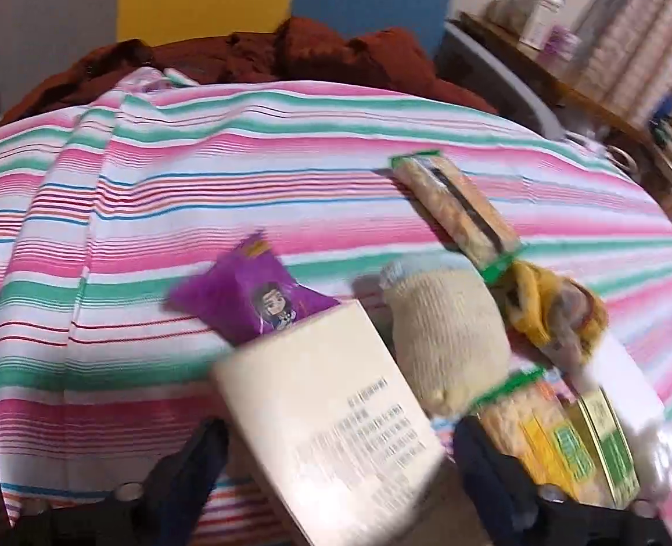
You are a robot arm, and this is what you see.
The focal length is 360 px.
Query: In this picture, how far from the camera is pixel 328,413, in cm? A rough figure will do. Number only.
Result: 9
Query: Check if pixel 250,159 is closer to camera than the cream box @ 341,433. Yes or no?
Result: no
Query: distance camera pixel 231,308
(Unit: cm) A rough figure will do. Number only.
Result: 14
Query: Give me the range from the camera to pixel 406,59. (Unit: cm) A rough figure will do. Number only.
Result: 34
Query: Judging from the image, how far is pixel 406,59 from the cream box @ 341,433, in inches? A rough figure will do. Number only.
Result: 15
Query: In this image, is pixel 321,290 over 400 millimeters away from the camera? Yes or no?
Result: no
